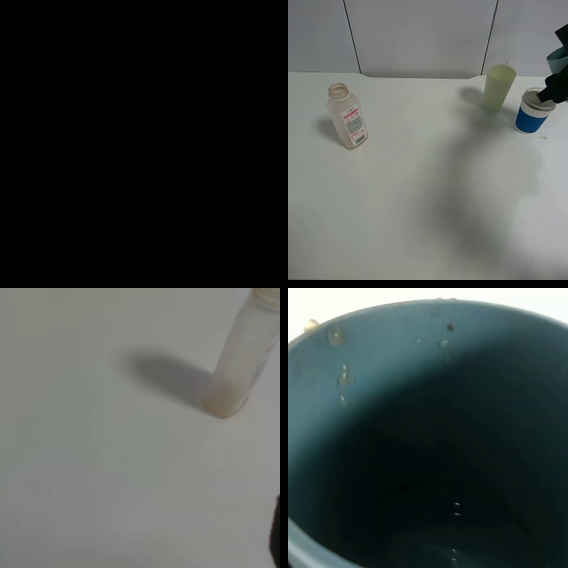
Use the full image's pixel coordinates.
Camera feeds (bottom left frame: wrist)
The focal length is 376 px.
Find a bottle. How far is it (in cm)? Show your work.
Pixel: (243, 356)
Endpoints: (227, 338), (267, 359)
Span in pixels = sqrt((267 - 227)^2 + (359 - 338)^2) = 45 px
True span: about 4.1 cm
Depth = focal length * true span / span in pixels = 376 * 4.1 / 45 = 34.3 cm
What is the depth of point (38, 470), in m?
0.345
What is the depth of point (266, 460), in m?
0.357
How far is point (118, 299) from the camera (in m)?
0.537
